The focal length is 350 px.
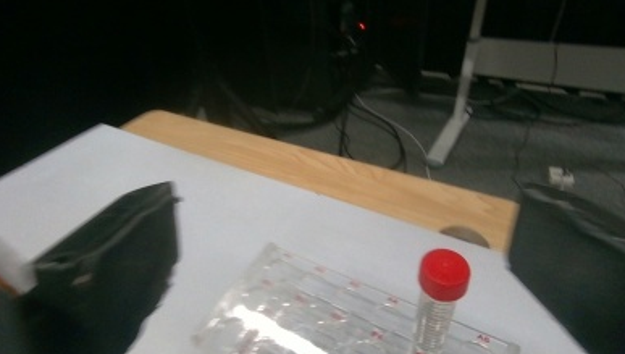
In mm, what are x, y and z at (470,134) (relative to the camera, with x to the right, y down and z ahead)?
(698, -185, 1559)

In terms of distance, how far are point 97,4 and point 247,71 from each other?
0.597m

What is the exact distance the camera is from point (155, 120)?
0.598 m

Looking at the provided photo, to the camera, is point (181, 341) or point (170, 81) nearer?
point (181, 341)

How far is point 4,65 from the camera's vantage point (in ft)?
2.993

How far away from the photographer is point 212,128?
0.561m

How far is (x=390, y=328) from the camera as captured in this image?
7.53 inches

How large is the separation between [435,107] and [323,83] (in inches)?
24.31

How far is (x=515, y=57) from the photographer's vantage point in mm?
1379

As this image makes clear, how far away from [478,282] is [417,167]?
1.185 meters

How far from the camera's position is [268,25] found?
4.624ft

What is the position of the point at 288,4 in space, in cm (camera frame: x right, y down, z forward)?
(-9.4, -66.7, 134.8)

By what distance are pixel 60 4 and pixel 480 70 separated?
1520 millimetres

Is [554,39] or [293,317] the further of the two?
[554,39]

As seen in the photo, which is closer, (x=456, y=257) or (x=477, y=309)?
(x=456, y=257)

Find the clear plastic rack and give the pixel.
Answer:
[288, 324]

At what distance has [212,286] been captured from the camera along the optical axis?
30.2 centimetres

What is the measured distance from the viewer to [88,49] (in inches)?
43.89
